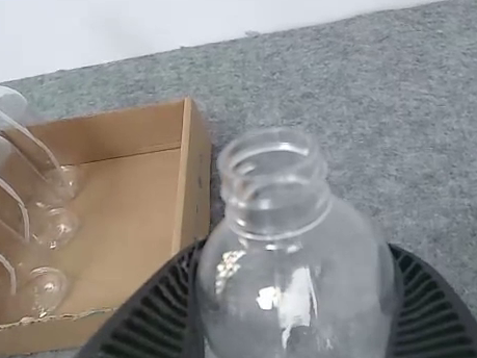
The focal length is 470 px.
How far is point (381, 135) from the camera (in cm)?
38.0
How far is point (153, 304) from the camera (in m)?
0.10
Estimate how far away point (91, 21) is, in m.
0.44
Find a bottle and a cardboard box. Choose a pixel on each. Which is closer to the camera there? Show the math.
Bottle: at (295, 289), depth ≈ 10.2 cm
Cardboard box: at (140, 204), depth ≈ 36.2 cm
Comparison: 10.2 < 36.2
Answer: bottle
